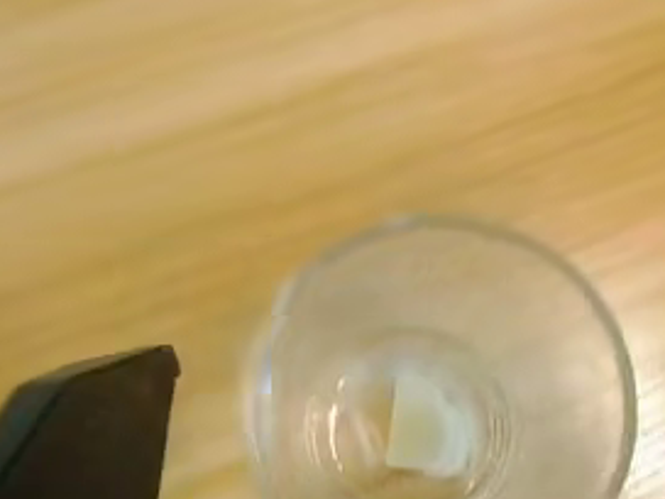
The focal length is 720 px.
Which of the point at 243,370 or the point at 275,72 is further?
the point at 275,72

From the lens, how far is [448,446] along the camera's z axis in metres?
0.202

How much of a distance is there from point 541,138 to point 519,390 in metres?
0.079

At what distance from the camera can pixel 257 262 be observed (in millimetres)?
217

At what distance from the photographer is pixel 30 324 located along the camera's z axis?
0.210 meters

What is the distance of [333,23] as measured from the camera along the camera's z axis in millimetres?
239

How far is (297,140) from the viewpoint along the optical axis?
0.747 ft

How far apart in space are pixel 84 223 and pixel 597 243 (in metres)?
0.149

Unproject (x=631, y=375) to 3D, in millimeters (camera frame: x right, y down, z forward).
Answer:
(91, 37, 209)

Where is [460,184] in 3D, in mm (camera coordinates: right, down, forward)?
(39, -20, 226)

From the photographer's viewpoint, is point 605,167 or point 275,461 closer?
point 275,461

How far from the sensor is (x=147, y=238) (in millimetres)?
218

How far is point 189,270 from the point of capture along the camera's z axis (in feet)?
0.706

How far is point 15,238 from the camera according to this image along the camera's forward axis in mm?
216

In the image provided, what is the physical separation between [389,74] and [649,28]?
8.8 centimetres

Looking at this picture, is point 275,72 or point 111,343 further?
point 275,72

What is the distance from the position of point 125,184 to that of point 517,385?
0.125 metres
